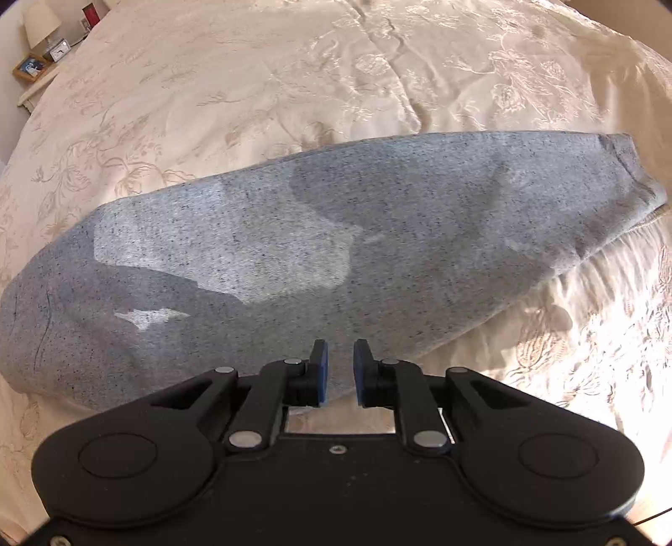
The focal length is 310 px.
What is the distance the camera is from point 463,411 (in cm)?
7.7

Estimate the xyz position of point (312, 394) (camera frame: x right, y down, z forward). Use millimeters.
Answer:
(-10, 38, 101)

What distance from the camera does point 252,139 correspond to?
0.319 m

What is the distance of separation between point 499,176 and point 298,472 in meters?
0.339

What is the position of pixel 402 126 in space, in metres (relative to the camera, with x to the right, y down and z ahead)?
(0.069, -0.172, 0.321)

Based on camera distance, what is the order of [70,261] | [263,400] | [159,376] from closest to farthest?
[263,400]
[159,376]
[70,261]

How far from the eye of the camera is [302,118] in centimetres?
32.8

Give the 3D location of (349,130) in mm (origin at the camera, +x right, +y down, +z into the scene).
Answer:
(9, -163, 318)

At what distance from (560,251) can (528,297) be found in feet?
0.238

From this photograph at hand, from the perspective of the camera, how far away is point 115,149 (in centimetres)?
33.9

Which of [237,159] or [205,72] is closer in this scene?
[237,159]

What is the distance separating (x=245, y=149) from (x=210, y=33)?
0.424 m

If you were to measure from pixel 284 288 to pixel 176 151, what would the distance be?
0.763 feet

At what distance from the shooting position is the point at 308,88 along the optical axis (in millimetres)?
351

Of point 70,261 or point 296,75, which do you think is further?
point 296,75

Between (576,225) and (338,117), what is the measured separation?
297mm

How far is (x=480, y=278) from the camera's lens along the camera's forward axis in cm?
25.3

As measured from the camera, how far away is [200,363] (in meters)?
0.218

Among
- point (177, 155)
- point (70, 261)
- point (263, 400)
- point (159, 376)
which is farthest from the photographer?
point (177, 155)

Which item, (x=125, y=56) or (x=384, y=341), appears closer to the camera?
(x=384, y=341)

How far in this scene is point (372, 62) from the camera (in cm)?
37.1

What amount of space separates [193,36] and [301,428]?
0.727 metres

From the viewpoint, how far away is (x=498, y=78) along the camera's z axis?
363 mm
